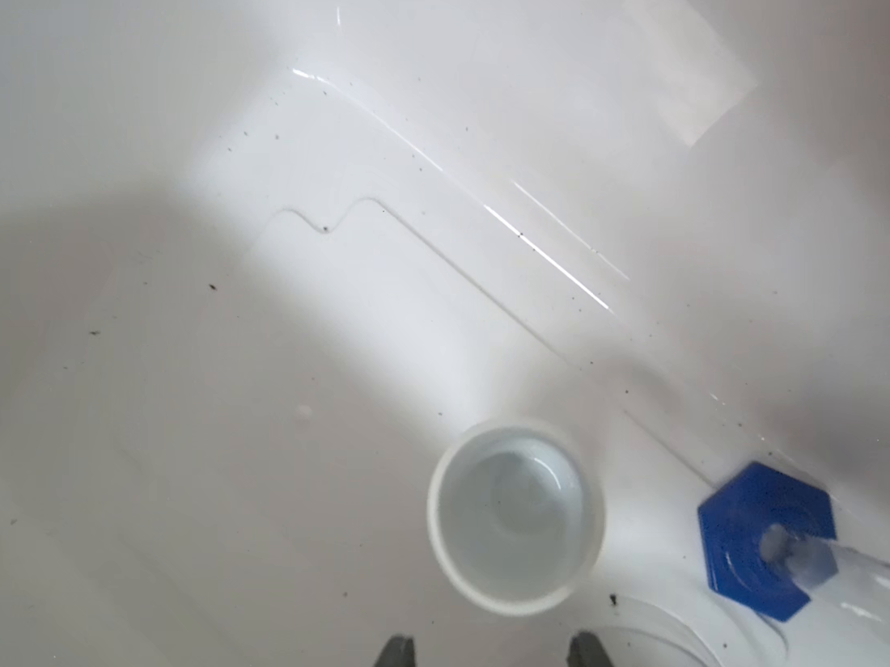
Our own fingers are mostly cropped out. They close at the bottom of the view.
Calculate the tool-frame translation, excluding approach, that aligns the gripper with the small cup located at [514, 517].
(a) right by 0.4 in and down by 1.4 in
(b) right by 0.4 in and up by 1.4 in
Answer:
a
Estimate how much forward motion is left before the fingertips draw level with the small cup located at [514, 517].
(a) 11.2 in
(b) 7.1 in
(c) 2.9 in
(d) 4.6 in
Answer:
c
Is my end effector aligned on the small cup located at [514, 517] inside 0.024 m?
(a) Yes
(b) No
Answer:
b
